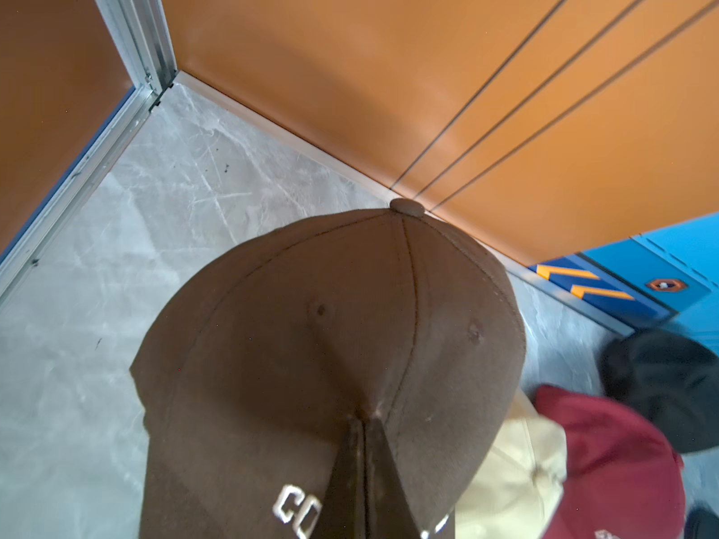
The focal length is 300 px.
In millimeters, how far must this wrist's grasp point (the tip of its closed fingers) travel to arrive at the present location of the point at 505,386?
55

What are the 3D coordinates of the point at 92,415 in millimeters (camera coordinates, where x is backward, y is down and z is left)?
(-283, 125, 243)

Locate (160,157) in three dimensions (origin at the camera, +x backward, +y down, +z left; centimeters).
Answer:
(-34.7, -11.9, 22.6)

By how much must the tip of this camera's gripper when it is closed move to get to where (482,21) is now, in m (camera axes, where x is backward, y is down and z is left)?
(-0.131, -0.228, -0.093)

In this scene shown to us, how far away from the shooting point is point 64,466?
0.27m

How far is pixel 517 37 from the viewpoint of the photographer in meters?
0.23

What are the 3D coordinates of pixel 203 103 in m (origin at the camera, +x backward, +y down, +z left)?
(-0.374, -0.193, 0.192)

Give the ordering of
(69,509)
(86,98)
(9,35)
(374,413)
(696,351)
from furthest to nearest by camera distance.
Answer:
(696,351) > (86,98) > (69,509) > (9,35) > (374,413)

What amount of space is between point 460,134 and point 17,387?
1.556ft

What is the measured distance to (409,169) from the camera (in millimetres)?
407

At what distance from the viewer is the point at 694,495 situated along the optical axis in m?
0.53

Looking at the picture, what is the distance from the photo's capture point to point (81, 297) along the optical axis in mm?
298

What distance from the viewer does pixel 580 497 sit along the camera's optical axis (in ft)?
1.18

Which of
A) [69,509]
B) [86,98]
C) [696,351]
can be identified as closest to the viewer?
[69,509]

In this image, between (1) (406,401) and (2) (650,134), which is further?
(2) (650,134)

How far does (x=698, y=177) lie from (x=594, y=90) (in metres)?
0.14

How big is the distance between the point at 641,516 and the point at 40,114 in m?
0.71

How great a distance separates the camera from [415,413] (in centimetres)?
9.5

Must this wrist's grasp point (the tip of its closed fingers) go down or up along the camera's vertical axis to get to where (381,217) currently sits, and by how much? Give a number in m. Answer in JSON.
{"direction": "up", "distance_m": 0.068}

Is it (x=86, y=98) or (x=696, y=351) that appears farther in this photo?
(x=696, y=351)

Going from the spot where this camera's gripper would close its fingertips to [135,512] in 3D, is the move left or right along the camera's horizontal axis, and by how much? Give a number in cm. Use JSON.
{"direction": "left", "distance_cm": 20.3}

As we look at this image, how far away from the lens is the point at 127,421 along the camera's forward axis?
29.0 centimetres

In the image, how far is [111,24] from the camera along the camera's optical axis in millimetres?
307

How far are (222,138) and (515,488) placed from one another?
46.1 centimetres

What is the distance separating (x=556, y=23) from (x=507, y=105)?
7.0 cm

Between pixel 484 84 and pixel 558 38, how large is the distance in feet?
0.20

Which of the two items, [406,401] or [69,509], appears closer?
[406,401]
